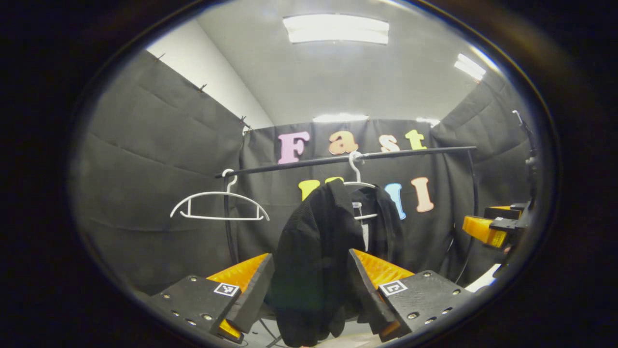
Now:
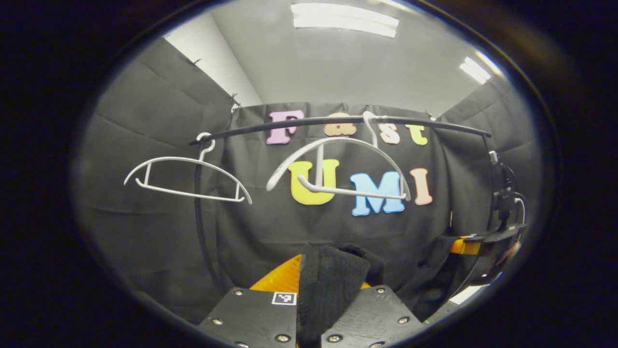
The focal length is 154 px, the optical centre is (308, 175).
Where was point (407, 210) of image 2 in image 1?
[409, 218]
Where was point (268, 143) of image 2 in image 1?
[280, 164]
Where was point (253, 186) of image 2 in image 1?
[268, 204]
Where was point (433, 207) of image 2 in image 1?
[435, 213]
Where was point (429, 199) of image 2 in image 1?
[431, 205]
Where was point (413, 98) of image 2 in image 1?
[413, 103]
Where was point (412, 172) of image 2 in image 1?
[413, 182]
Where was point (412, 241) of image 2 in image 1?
[415, 246]
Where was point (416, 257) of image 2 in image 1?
[420, 261]
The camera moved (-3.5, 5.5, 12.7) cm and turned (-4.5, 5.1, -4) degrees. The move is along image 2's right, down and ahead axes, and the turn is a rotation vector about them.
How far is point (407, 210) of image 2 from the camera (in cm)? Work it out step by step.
Same point in image 1: (409, 218)
Lens distortion: too large to triangulate
Depth ≈ 77.4 cm
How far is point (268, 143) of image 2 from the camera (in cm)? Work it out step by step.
Same point in image 1: (280, 164)
Lens distortion: too large to triangulate
Depth ≈ 117.6 cm
